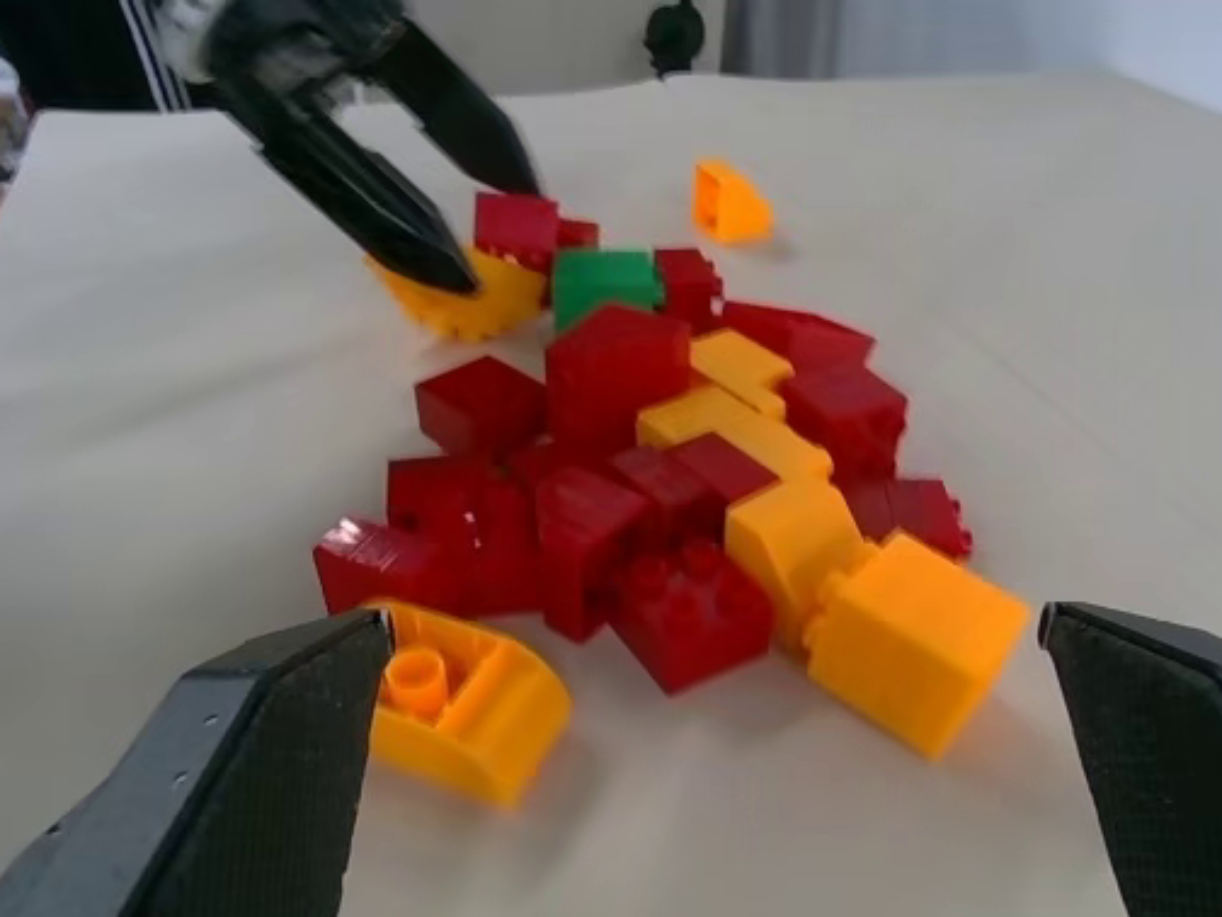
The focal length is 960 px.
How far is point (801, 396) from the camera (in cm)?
29.2
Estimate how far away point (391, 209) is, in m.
0.300
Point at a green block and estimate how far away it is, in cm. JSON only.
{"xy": [590, 280], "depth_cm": 34.8}
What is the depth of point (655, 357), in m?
0.288
